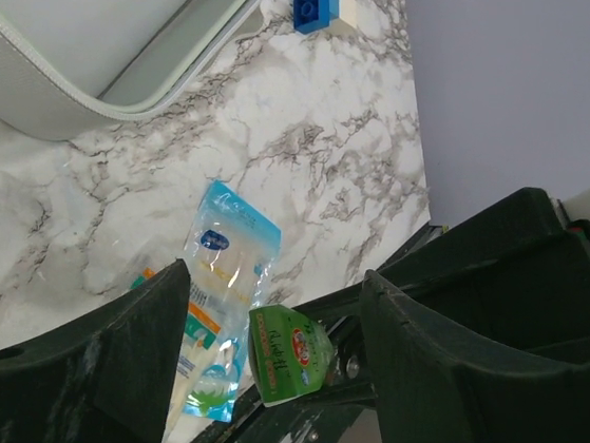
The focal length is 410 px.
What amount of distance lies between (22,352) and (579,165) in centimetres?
74.7

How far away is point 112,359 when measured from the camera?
0.278 feet

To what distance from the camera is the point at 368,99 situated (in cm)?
56.1

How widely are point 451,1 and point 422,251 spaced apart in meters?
0.626

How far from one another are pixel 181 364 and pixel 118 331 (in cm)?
22.5

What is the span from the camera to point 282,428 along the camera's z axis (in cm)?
41.8

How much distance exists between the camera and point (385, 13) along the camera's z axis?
601mm

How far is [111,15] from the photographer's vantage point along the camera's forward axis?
10.39 inches

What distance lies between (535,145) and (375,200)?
0.968 feet

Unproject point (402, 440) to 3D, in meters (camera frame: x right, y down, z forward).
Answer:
(0.024, 0.049, 0.091)

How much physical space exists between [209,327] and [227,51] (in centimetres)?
23.2

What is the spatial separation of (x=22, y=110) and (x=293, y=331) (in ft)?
0.562

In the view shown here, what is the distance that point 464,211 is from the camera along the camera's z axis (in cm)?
75.3

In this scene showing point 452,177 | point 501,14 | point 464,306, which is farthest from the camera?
point 452,177

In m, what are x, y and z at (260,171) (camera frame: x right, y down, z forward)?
(-0.033, -0.047, 0.390)

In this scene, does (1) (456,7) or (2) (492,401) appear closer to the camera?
(2) (492,401)

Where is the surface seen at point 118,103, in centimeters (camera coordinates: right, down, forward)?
(-9.6, -6.4, 22.3)

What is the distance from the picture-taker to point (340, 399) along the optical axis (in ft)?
0.570

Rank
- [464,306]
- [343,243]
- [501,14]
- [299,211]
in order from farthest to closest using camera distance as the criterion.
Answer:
[501,14], [343,243], [299,211], [464,306]

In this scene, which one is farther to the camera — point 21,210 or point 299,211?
point 299,211

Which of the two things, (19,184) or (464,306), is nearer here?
(464,306)

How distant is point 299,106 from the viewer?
43.7 centimetres

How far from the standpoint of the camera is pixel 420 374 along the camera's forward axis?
0.079m
